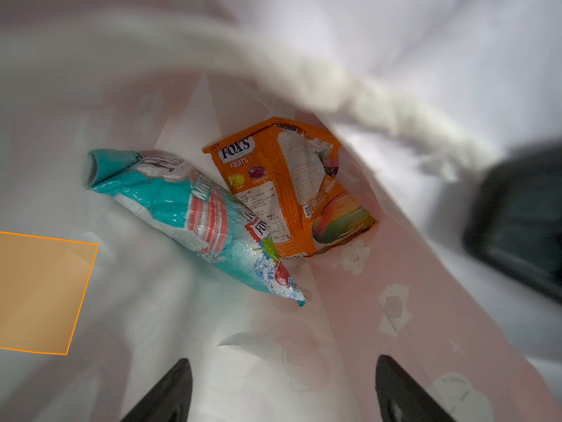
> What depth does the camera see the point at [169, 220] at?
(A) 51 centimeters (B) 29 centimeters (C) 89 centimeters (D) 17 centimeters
(D) 17 centimeters
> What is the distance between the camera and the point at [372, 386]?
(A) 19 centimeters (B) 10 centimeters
(A) 19 centimeters
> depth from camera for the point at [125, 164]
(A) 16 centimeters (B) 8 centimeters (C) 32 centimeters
(A) 16 centimeters
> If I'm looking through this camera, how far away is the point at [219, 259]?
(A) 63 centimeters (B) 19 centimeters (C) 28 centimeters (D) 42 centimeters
(B) 19 centimeters
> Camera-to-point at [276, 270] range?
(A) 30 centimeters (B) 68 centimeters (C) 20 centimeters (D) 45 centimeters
(C) 20 centimeters
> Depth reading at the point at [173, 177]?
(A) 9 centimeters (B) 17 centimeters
(B) 17 centimeters
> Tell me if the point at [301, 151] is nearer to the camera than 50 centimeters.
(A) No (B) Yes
(B) Yes
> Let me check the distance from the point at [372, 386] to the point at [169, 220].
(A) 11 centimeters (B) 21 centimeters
(B) 21 centimeters
